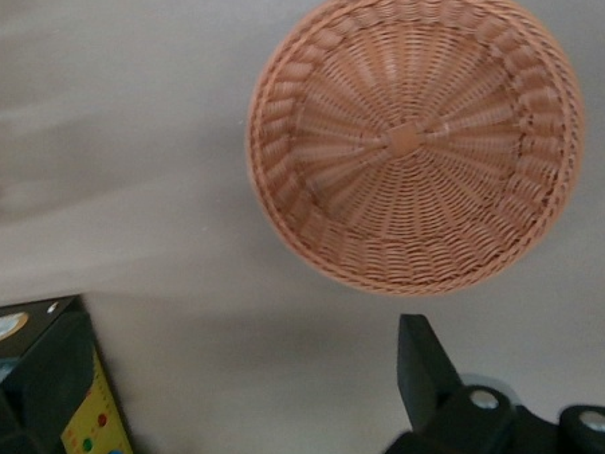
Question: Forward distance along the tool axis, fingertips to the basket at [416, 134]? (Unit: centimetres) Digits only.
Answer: 34

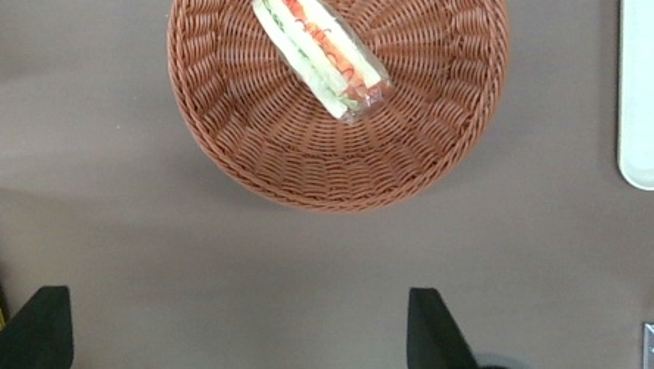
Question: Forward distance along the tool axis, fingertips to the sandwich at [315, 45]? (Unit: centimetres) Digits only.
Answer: 30

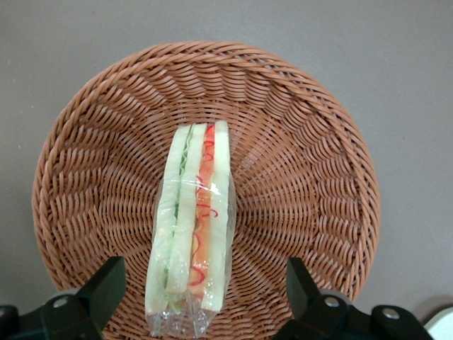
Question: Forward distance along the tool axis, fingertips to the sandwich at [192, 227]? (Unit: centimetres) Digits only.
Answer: 2

